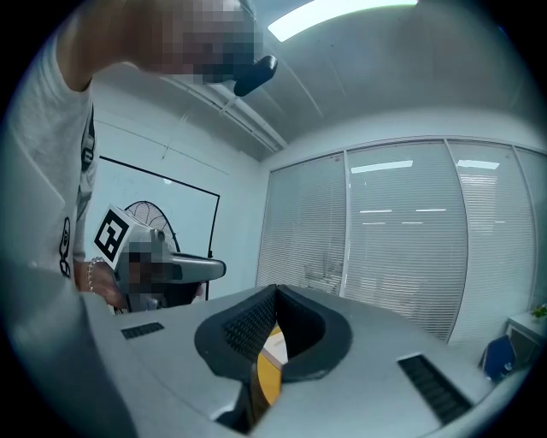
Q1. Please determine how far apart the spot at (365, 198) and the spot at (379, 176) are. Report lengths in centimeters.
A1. 27.7 cm

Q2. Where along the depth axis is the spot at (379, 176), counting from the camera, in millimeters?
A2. 1084 mm

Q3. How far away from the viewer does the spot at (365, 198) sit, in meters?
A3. 1.150 m

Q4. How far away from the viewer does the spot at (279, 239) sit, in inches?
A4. 66.6 in

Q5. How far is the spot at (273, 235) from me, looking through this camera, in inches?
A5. 69.4 in

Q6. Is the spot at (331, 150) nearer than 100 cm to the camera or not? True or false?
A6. false

